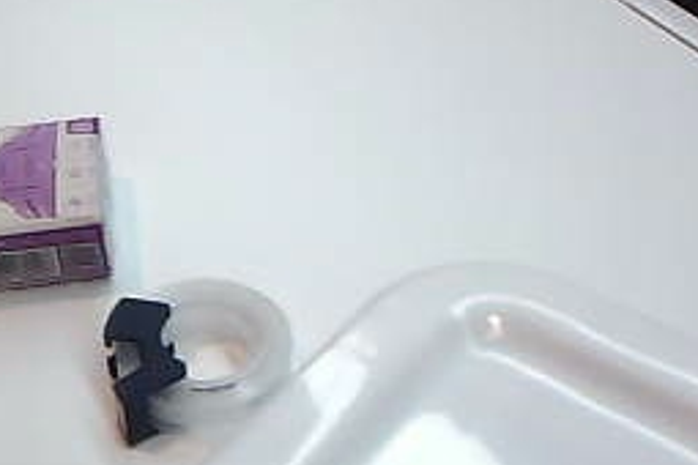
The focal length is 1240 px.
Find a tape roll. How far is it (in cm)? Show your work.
Position in the image: (231, 337)
Opposite edges: (176, 352), (291, 358)
Apparent size = √((291 - 176)² + (358 - 352)²) = 115 px
Actual size ≈ 3.2 cm
Distance = focal length · actual size / apparent size = 1240 · 3.2 / 115 = 34.5 cm
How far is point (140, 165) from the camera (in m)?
0.423
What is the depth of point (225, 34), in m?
0.482
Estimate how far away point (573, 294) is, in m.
0.358
